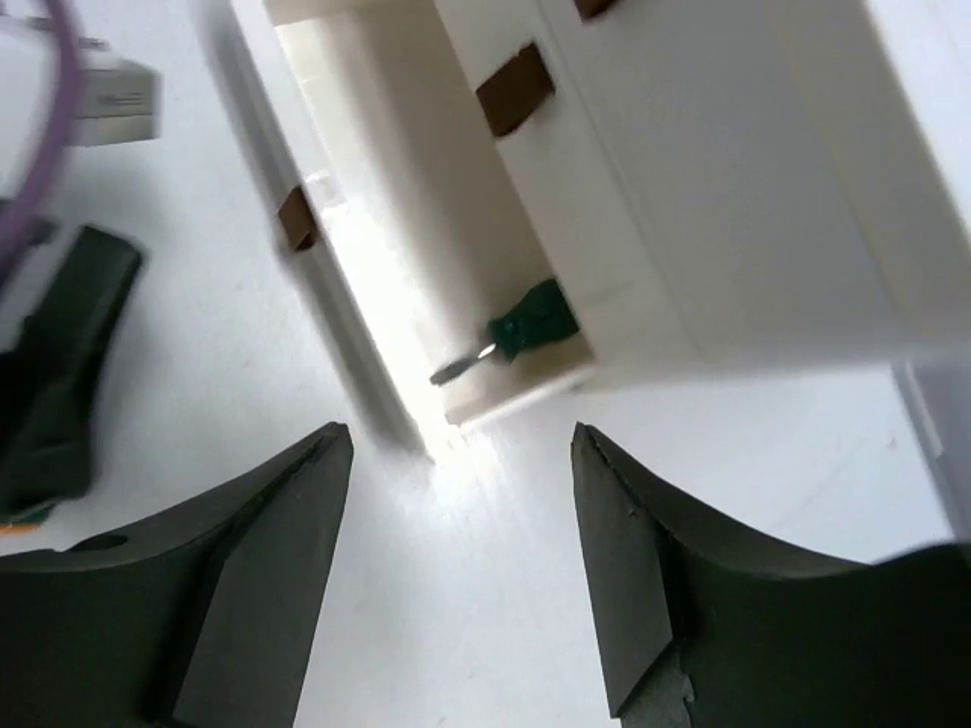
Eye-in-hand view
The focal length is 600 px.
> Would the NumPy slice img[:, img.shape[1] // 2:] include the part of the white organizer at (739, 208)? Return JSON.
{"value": "yes"}
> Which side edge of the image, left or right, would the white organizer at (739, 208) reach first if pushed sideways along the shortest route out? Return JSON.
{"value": "right"}
